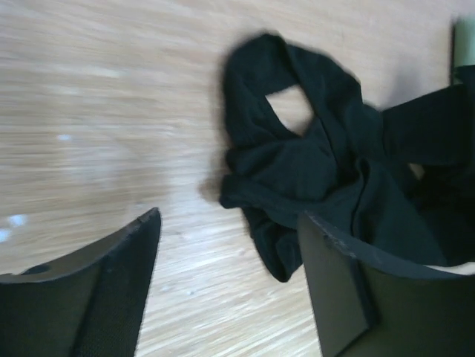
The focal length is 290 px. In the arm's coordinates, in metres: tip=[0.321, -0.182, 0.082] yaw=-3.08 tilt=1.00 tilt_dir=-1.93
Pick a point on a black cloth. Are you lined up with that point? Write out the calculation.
Black cloth: pixel (345, 172)
Spot straight below the gripper: (179, 205)
Gap right in the image ≈ 0.164 m
Gap up in the image ≈ 0.025 m
Image right, in the arm's axes = (cos(yaw), sin(yaw)) = (cos(-3.08), sin(-3.08)) = (-0.998, -0.062)
Image up, in the arm's axes = (-sin(yaw), cos(yaw)) = (0.062, -0.998)
Move = gap right × image right + gap up × image up = 0.164 × (-0.998, -0.062) + 0.025 × (0.062, -0.998) = (-0.162, -0.035) m
Goal = tip + move = (0.321, -0.182) + (-0.162, -0.035) = (0.159, -0.217) m
Length of the move = √((-0.162)² + (-0.035)²) = 0.166 m
Lined up (within 0.02 m)? 0.166 ≥ 0.02, so no
